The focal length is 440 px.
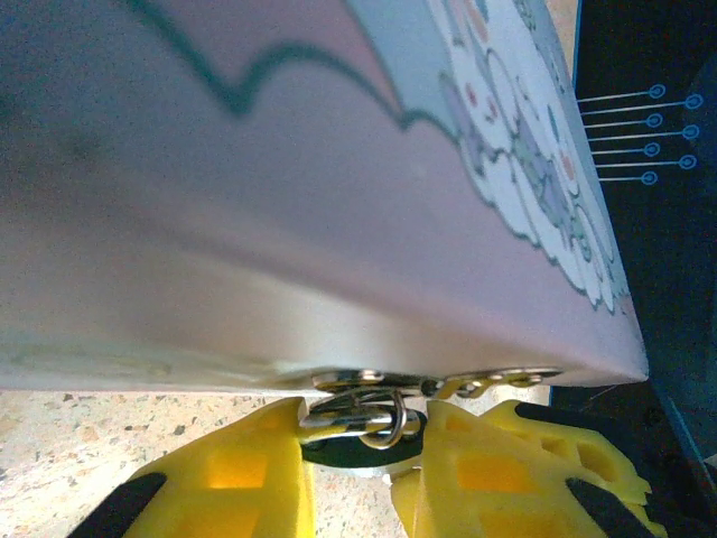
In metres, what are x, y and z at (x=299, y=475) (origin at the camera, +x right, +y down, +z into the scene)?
(-0.010, 0.035, 0.073)

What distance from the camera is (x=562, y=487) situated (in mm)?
60

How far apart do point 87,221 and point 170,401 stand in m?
0.120

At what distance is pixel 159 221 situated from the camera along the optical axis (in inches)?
1.25

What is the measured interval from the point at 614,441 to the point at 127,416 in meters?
0.145

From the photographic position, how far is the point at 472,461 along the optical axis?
2.70 inches

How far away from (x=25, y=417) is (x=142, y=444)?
0.034 m

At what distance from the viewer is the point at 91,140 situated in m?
0.030

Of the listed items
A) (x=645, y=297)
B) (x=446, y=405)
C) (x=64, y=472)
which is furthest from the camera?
(x=645, y=297)

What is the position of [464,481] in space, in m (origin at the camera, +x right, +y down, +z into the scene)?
(0.016, 0.031, 0.064)

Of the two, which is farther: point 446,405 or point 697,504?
point 697,504

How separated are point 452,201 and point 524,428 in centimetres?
9.8

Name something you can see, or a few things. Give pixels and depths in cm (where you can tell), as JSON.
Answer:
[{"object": "small wire ring", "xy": [392, 424]}, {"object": "padlock", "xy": [342, 420], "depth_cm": 8.3}]

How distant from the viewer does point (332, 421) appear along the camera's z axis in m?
0.083

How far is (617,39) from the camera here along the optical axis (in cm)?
58.2

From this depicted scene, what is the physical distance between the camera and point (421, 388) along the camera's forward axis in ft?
0.294

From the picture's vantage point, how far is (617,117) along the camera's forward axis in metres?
0.584

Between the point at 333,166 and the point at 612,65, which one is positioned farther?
the point at 612,65
